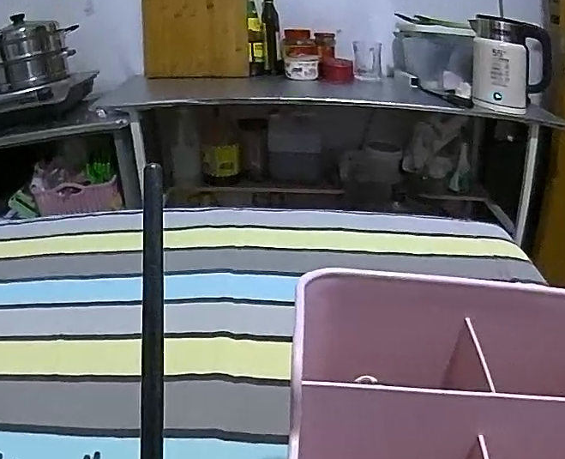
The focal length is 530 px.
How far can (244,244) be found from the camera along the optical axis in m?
0.55

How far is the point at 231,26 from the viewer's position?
1.50m

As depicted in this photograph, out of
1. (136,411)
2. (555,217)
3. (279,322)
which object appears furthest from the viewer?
(555,217)

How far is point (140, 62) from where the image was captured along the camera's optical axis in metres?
1.61

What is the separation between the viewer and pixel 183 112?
1.52m

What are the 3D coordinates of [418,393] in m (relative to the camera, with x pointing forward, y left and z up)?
(0.174, -0.049, -0.053)

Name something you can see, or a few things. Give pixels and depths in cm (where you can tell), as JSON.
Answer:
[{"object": "pink utensil holder", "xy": [474, 455], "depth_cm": 17.8}, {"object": "black chopstick", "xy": [151, 351]}, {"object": "metal counter", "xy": [319, 94], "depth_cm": 128.6}, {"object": "steamer pot", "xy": [27, 52], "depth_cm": 126.7}, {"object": "kettle", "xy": [503, 60], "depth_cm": 117.7}]

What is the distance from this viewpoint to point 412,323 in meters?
0.22

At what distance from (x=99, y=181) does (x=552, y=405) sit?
4.164ft

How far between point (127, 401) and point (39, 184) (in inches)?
44.65

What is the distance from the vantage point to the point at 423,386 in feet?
0.75

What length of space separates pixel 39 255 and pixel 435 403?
1.590ft

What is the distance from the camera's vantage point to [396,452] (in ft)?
0.60

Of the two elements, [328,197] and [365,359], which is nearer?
[365,359]

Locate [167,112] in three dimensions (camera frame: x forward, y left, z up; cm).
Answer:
(149.5, 31.2, 34.6)

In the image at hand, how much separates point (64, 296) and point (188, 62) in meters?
1.24

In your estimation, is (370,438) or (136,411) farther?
(136,411)

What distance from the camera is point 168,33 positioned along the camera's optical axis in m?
1.53
